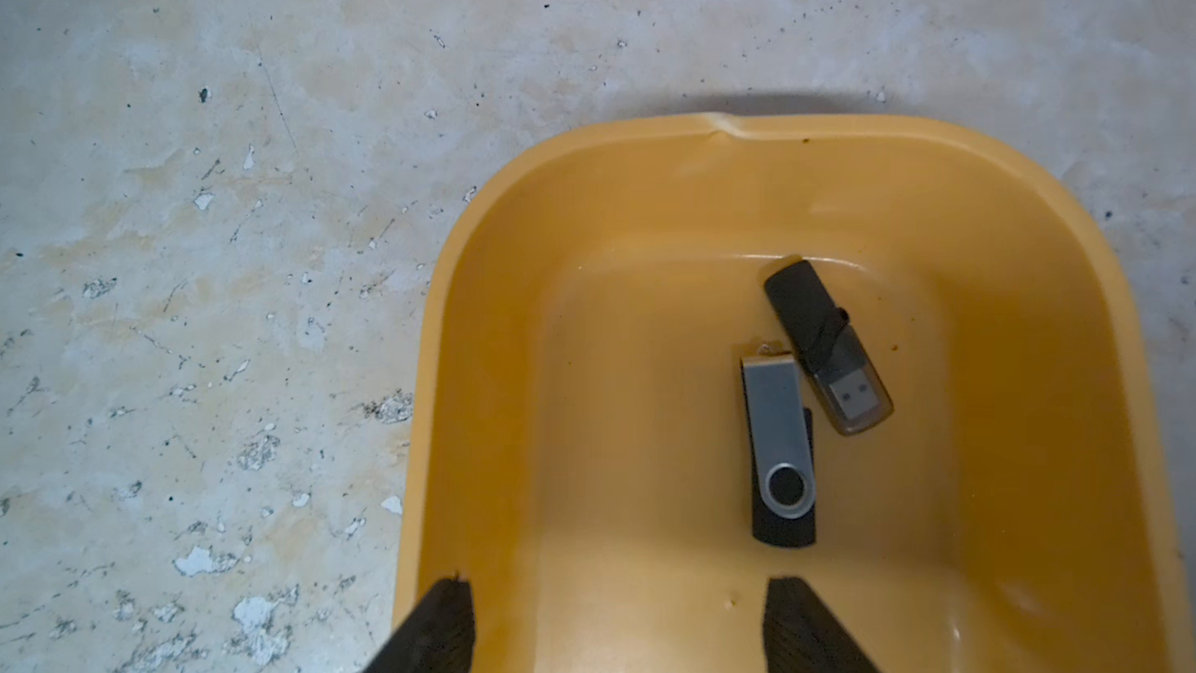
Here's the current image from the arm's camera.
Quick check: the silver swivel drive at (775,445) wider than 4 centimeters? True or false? false
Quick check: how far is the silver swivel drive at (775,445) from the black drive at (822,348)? 3.3 centimeters
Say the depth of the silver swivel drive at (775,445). 17.0 centimeters
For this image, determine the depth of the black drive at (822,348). 17.7 centimeters
